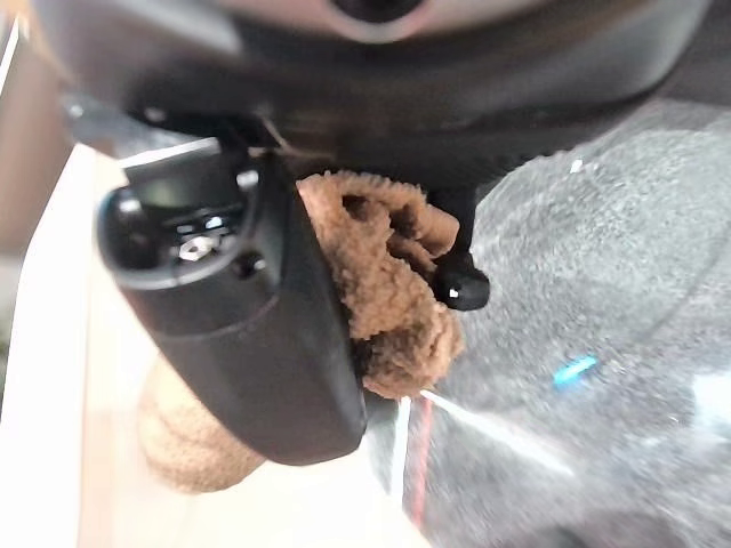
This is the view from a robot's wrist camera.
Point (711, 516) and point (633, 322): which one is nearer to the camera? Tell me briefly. That's point (711, 516).
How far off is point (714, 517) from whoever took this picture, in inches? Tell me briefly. Roughly 4.6 in.
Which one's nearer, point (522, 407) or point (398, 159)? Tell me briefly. Closer: point (398, 159)
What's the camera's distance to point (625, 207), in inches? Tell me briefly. I'd say 6.5 in.
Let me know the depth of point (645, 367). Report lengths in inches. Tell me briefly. I'd estimate 5.8 in.
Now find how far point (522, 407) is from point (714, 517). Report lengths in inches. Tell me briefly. Roughly 2.9 in in a straight line.
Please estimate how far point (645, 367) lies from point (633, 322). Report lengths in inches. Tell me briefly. Just about 0.8 in.
